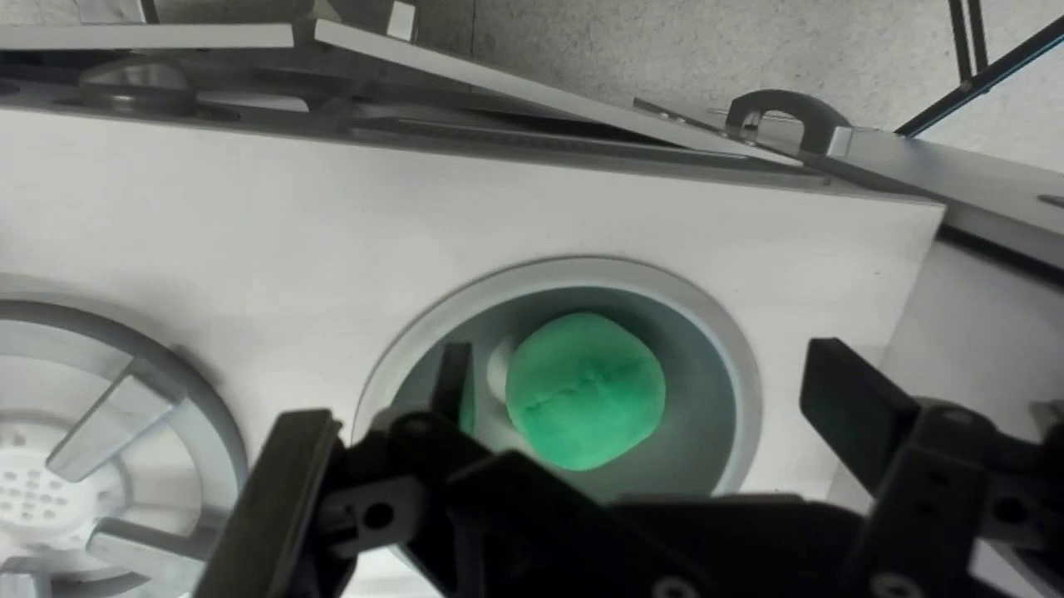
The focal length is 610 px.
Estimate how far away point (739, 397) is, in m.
0.235
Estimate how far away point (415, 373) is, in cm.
21.8
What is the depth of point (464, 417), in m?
0.128
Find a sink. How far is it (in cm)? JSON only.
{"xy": [583, 272], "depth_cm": 20.8}
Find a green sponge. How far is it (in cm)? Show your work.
Pixel: (585, 391)
Edge pixels: (521, 435), (646, 344)
Apparent size = sqrt((646 - 521)^2 + (435 - 344)^2) = 155 px
True size ≈ 5.6 cm
Distance = focal length * true size / apparent size = 610 * 5.6 / 155 = 22.0 cm
